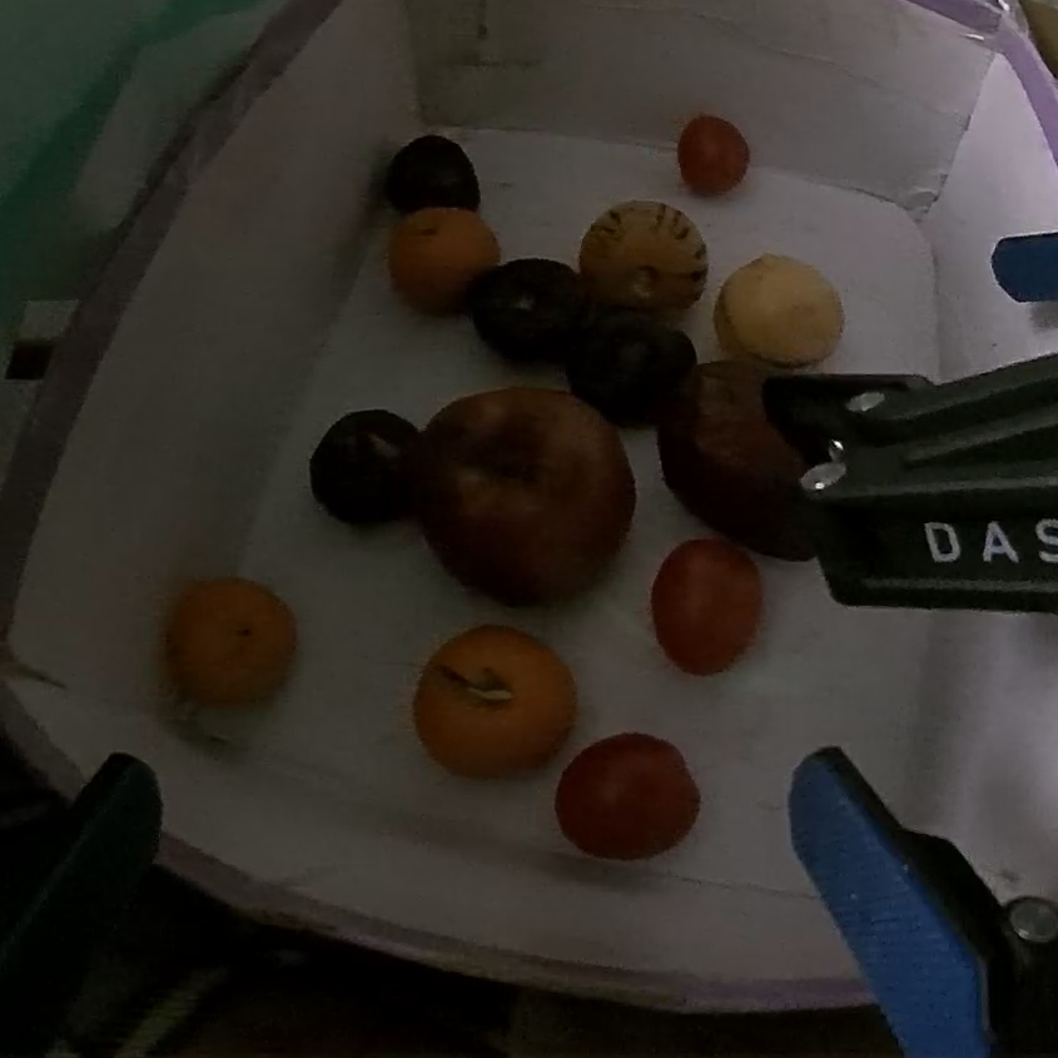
the green-checked cloth at (18, 18)-the small dark fruit at (358, 471) closer to camera	the green-checked cloth
the large dark red fruit at (518, 476) width across	6.2 cm
the large dark red fruit at (518, 476) depth (from camera)	20.5 cm
